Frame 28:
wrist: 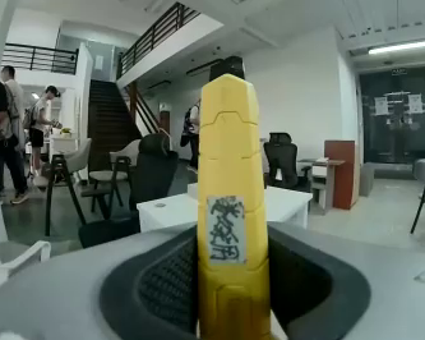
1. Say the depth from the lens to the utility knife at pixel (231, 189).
Approx. 0.10 m.
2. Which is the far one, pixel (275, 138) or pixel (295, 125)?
Pixel (295, 125).
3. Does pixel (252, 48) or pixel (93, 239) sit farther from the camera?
Pixel (252, 48).
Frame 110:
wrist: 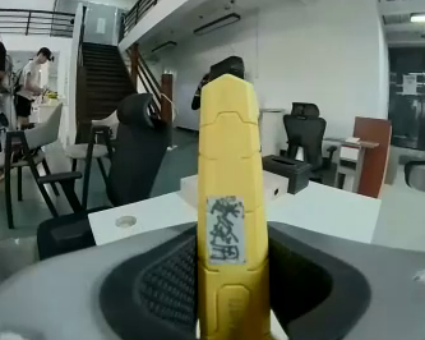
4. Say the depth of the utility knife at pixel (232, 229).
Approx. 0.09 m.
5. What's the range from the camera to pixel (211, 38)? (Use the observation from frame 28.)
Approx. 2.58 m.
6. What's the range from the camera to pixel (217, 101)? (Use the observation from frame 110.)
Approx. 0.10 m.
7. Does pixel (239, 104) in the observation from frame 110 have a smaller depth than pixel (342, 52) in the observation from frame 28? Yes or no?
Yes.
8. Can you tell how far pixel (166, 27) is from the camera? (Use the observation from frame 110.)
Approx. 3.16 m.
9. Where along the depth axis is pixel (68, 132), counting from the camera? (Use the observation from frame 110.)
Approx. 2.38 m.
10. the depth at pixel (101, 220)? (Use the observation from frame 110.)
Approx. 0.52 m.
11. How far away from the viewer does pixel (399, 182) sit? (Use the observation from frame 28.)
Approx. 3.20 m.
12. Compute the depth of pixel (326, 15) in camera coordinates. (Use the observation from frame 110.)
Approx. 1.85 m.
